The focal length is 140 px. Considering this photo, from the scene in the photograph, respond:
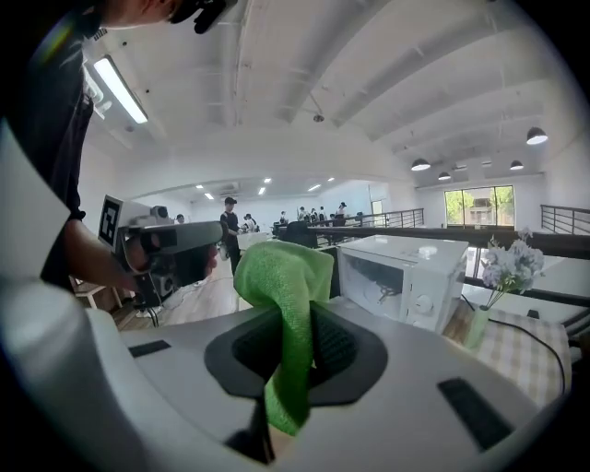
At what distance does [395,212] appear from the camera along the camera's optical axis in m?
4.56

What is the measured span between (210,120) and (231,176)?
128.5 centimetres

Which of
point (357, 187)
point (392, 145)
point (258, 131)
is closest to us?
point (258, 131)

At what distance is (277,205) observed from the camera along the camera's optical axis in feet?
15.23

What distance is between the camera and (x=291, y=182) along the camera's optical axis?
14.535ft

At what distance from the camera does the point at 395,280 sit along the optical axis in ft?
1.63

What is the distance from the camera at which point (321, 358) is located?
77mm

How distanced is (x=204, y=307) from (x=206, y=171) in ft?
8.28

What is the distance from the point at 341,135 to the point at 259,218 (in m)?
3.54

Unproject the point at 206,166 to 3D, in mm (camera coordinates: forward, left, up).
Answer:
(2355, 1842, 1358)

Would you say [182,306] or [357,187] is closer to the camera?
[182,306]

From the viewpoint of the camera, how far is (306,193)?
468.4cm

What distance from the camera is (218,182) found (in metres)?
2.54

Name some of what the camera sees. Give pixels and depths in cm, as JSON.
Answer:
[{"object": "green cloth", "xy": [286, 276], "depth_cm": 9.8}]

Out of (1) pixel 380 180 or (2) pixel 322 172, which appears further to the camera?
(1) pixel 380 180

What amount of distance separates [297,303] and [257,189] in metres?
4.69

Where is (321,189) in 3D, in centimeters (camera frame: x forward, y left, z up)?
(475.2, -84.1, 156.4)

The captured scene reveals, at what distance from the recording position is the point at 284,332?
0.282 feet
